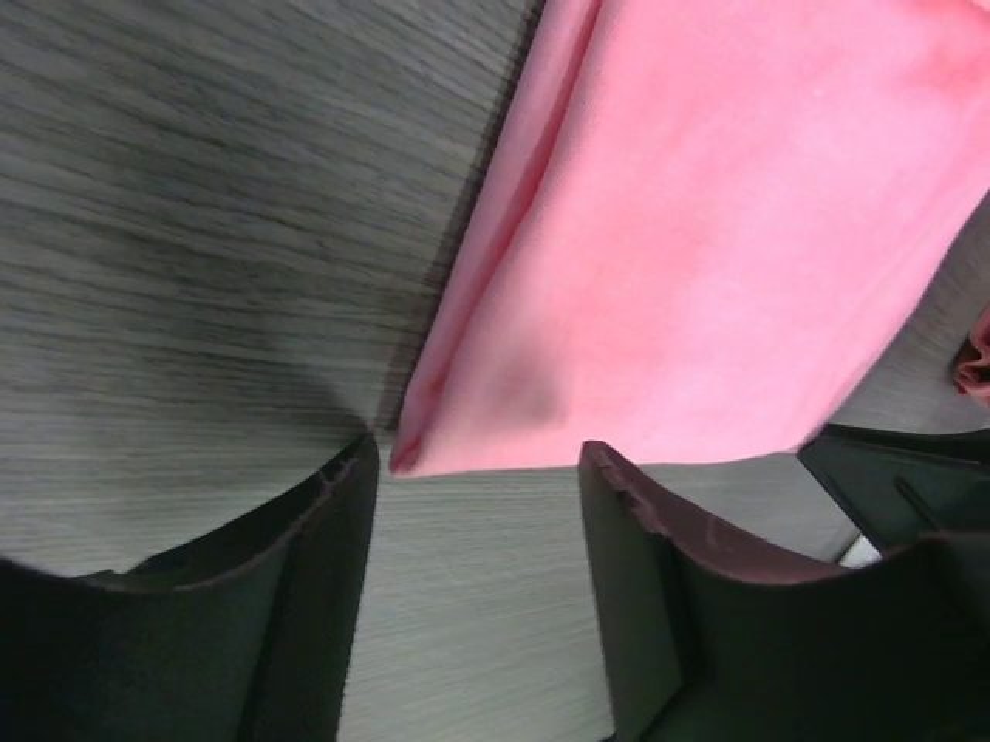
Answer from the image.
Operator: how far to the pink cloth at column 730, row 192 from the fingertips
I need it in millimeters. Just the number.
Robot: 90
